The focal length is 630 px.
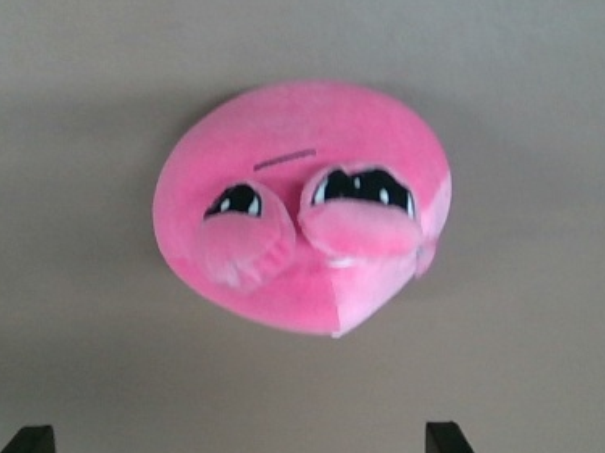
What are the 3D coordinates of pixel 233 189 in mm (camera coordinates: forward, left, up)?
(304, 34, 18)

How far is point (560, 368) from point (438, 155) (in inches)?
8.98

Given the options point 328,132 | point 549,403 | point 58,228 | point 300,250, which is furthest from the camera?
point 549,403

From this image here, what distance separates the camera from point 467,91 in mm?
438

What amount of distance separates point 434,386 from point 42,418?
32.7 centimetres

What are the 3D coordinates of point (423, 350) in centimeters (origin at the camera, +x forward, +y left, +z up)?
(49.6, -9.5, -9.7)

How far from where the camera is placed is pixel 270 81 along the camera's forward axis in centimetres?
44.0

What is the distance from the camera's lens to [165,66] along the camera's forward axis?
0.438 metres

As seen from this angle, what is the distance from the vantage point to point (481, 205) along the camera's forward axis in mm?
461

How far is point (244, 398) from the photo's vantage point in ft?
1.684

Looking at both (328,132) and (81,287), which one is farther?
(81,287)

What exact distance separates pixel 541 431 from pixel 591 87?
274 mm

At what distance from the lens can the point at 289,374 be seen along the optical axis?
50.6 centimetres

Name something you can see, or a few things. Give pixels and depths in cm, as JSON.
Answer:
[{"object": "toy", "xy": [304, 205], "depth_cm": 29.4}]

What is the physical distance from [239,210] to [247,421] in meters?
0.290

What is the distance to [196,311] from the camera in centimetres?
49.2

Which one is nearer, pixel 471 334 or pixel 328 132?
pixel 328 132

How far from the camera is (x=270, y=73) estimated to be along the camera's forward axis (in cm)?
43.8
